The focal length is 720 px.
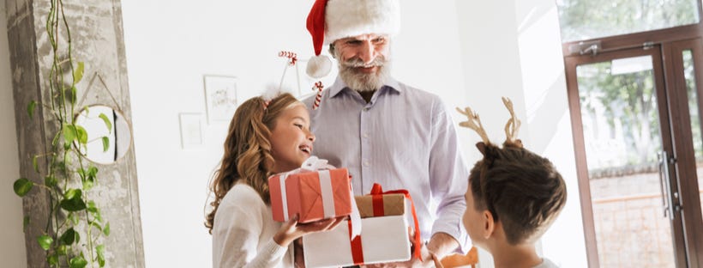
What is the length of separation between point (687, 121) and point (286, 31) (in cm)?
303

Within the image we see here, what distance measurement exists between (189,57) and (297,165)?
174 cm

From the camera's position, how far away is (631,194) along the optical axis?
5.34 metres

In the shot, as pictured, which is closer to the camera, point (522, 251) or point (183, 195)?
point (522, 251)

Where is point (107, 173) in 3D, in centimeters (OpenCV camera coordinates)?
(-93, 15, 277)

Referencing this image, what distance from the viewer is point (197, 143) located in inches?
140

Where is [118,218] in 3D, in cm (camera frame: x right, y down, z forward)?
(-90, 32, 279)

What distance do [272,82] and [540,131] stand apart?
11.0 ft

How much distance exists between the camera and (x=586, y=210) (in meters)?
5.38

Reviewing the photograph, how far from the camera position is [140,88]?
3316mm

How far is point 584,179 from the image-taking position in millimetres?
5371

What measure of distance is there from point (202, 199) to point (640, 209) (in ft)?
11.0

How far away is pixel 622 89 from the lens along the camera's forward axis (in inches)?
209

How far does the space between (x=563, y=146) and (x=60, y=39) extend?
3646 millimetres

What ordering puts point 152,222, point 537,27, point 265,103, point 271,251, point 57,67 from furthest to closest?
1. point 537,27
2. point 152,222
3. point 57,67
4. point 265,103
5. point 271,251

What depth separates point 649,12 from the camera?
525 cm

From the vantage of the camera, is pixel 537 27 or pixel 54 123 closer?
pixel 54 123

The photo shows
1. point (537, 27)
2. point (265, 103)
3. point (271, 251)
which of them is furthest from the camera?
point (537, 27)

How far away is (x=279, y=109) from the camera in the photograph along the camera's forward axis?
201 centimetres

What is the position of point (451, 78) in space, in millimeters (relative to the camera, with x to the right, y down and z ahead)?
(722, -400, 5238)

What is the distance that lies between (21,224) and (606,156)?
4071mm

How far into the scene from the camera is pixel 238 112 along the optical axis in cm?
204
